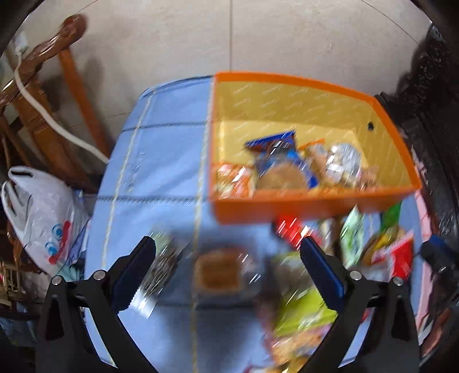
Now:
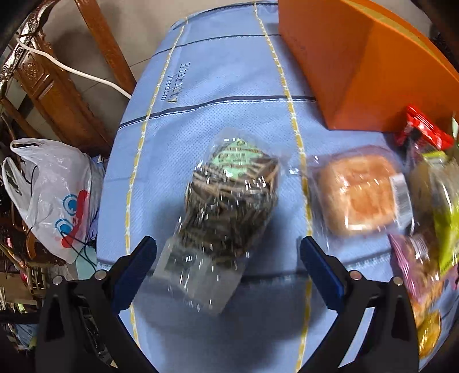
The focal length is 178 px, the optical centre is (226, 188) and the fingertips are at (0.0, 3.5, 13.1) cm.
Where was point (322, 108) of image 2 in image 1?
[217, 211]
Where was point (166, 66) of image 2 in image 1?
[129, 151]
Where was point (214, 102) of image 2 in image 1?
[153, 198]
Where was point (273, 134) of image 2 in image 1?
[182, 229]
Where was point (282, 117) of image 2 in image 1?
[191, 216]
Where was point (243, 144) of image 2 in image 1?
[162, 235]
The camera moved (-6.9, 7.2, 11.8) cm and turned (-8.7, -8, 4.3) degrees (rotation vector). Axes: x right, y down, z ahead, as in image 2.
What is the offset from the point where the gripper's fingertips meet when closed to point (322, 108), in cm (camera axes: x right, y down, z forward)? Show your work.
Same point in image 1: (217, 211)
Lens distortion: too large to triangulate
Depth by eye ≈ 14.1 cm
Right of the camera ≈ 9.3 cm
Down from the camera ≈ -7.8 cm
From the fingertips = (right, down, depth) − fingertips = (9.3, -7.8, 14.1) − (0.0, 3.5, 13.1) = (9.3, -11.3, 1.0) cm
Between the fingers? no
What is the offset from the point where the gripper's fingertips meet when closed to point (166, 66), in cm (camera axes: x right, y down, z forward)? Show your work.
Same point in image 1: (129, 151)
Lens distortion: too large to triangulate
Depth by eye ≈ 20.9 cm
Right of the camera ≈ -9.0 cm
Down from the camera ≈ -18.4 cm
From the fingertips = (right, down, depth) − fingertips = (-9.0, -18.4, 20.9) − (0.0, 3.5, 13.1) = (-9.0, -21.9, 7.8) cm
Between the fingers? no
